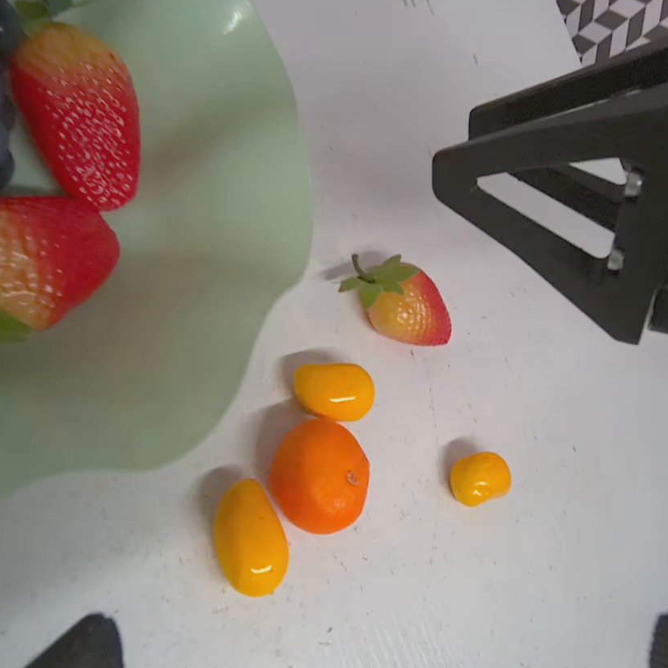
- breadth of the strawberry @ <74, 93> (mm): 36
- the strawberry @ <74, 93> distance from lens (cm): 17.7
